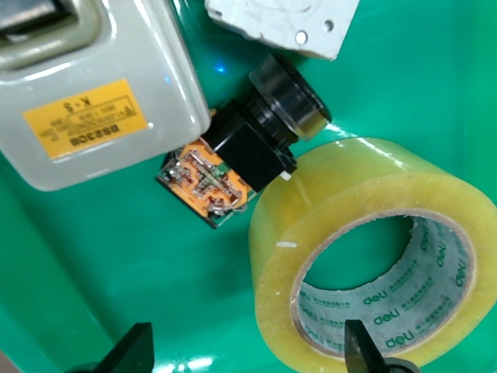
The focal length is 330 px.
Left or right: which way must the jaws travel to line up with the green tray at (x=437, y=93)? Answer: right
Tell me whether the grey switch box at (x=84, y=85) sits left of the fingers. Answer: yes
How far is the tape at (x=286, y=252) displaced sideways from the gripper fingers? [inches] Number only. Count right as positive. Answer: +0.6
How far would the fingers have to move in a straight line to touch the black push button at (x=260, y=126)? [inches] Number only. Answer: 4.0
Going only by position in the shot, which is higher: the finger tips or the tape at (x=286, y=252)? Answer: the tape at (x=286, y=252)
